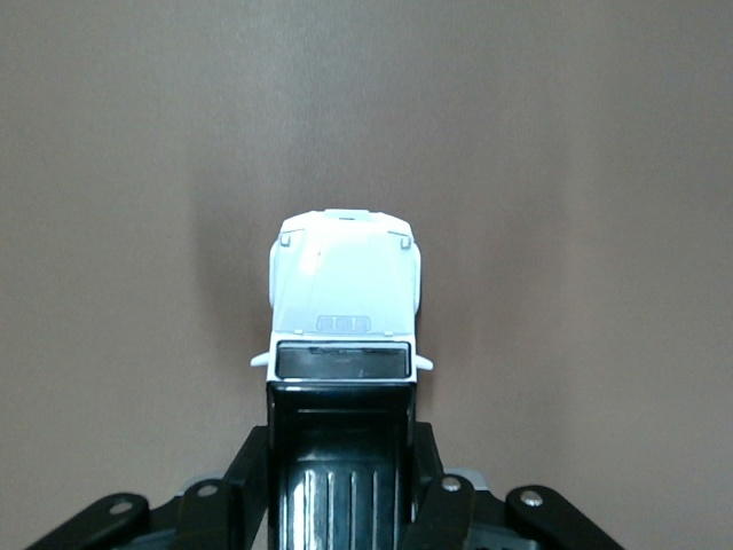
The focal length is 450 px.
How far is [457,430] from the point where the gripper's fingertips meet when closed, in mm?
48

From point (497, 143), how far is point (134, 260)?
14.6 cm

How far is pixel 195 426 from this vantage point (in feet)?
0.57

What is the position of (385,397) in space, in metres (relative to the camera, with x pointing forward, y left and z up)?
(0.126, -0.004, -0.033)

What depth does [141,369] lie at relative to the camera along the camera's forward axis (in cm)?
17.1

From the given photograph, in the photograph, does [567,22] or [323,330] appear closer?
[323,330]

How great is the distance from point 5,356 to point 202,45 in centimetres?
14.0

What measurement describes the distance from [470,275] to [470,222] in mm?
21

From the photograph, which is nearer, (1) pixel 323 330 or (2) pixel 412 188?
(1) pixel 323 330

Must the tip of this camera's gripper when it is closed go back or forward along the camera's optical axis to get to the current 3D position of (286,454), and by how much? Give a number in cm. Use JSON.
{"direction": "back", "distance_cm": 4.0}

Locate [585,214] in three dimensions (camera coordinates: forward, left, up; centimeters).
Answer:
(17.5, -8.6, 2.6)

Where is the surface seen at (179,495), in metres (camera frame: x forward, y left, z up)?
(0.123, 0.053, -0.060)

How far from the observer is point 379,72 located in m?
0.17

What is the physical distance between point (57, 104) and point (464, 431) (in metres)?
0.20

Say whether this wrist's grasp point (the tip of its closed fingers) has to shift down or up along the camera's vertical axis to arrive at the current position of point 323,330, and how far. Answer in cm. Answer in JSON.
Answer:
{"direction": "up", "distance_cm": 4.7}

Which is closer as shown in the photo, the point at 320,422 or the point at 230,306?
the point at 320,422

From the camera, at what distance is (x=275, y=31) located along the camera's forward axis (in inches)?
6.47

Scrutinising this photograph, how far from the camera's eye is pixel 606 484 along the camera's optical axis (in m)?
0.18

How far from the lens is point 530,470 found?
0.596 feet

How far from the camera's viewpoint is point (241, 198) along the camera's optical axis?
0.552ft

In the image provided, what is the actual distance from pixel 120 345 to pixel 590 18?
0.22 meters

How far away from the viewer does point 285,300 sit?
0.441 feet

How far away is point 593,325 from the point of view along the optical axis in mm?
179

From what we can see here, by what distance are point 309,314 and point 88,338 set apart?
98 mm

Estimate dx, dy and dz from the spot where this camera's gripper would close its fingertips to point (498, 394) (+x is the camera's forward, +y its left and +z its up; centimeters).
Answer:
(1.4, -6.2, 1.6)
